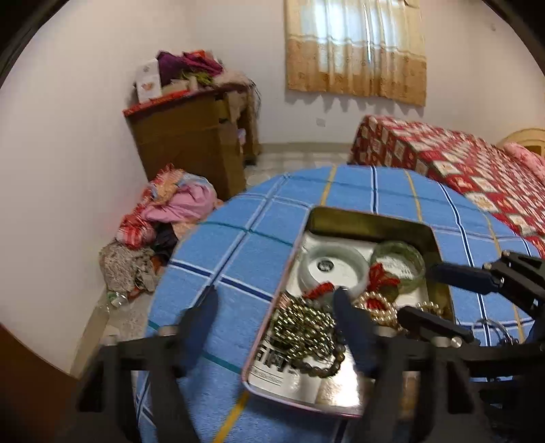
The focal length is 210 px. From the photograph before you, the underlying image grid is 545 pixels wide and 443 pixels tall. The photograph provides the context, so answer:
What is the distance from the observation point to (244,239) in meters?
0.25

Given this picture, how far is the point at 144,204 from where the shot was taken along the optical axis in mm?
987

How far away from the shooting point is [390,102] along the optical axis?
164.4cm

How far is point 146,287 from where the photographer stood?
2.891 ft

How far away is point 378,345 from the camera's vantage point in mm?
68

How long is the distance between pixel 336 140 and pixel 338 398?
2.34 m

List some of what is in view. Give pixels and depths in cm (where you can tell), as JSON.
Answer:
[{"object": "green bangle", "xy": [399, 261]}, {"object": "red quilt", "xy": [460, 160]}, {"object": "open metal tin", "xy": [368, 218], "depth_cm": 22.2}, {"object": "dark bead necklace", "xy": [303, 324]}, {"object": "pale jade bangle", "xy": [332, 266]}]

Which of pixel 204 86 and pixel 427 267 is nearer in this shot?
pixel 427 267

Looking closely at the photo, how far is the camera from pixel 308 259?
217 mm

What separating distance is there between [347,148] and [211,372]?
2.37 meters

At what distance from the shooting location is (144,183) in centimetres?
113.8

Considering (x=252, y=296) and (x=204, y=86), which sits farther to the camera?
(x=204, y=86)

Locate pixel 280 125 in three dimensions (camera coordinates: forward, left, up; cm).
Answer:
(200.3, -6.2, 115.5)

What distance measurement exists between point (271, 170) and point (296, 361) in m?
1.84

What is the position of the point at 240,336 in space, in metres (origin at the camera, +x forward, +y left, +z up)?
(0.161, 0.029, -0.085)

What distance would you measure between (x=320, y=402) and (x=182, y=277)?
0.18 meters

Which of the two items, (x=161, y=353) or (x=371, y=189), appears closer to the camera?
(x=161, y=353)

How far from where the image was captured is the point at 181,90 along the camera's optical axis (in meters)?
0.91
